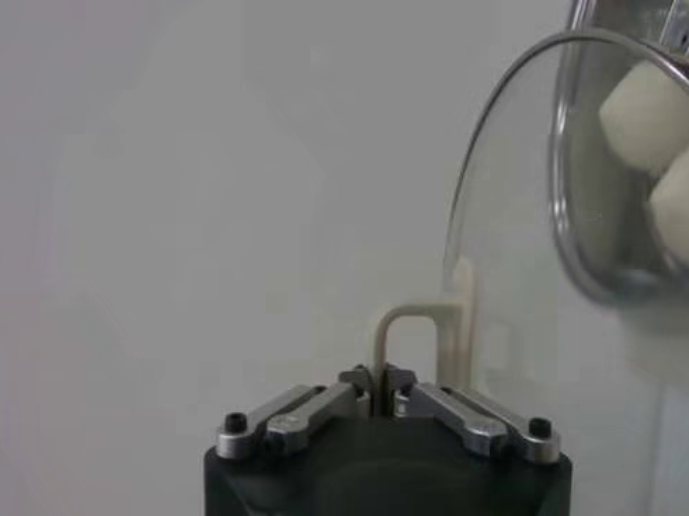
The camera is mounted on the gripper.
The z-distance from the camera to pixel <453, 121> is 543 millimeters.
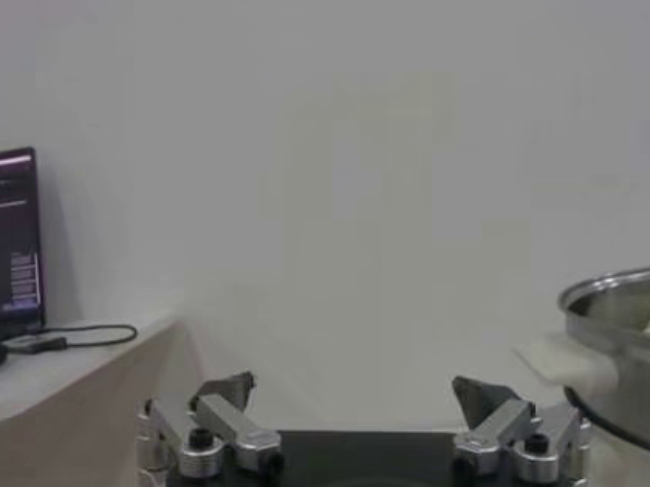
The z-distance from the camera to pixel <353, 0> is 670 millimeters.
